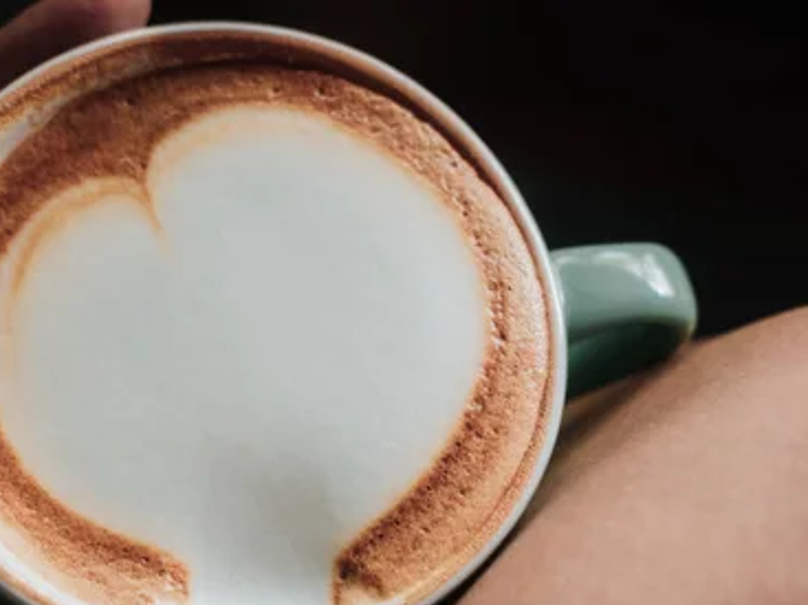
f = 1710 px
Would you mind estimating how wide the mug handle near column 621, row 311 is (cm)? Round it.
roughly 2 centimetres
Find the depth of the mug handle near column 621, row 311. (Unit: cm) Round it.
roughly 26 centimetres
